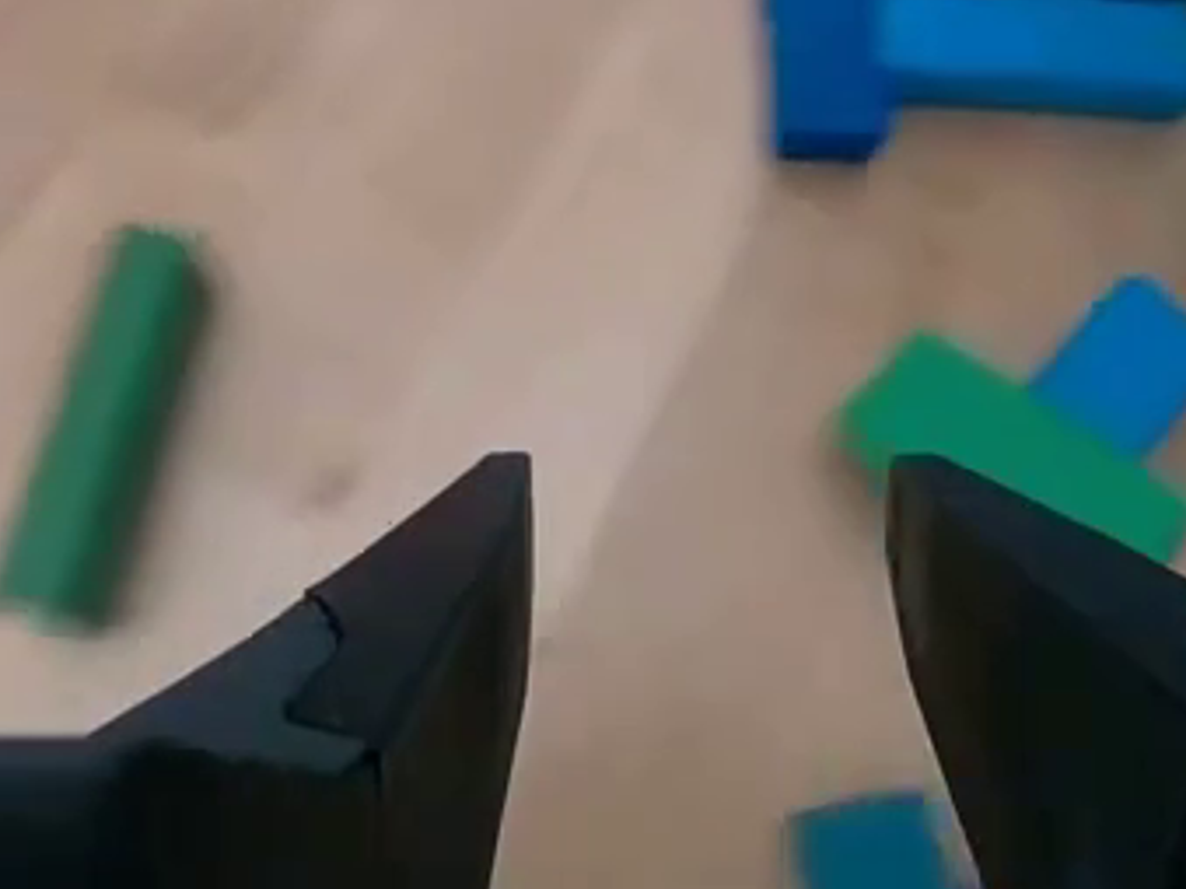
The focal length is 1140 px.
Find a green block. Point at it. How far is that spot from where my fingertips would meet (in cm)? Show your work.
Where the fingertips would meet: pixel (702, 526), depth ≈ 11.0 cm
Green block: pixel (64, 565), depth ≈ 19.2 cm
Ahead = object depth − fingertip depth = 19.2 − 11.0 = 8.2 cm
Right of the fingertips ≈ -10.1 cm
Down from the fingertips ≈ 2.1 cm
Distance = √(ahead² + right² + down²) = √(8.2² + (-10.1)² + 2.1²) = 13.2 cm
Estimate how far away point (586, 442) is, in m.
0.231
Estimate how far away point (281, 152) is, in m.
0.251
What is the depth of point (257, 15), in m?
0.263
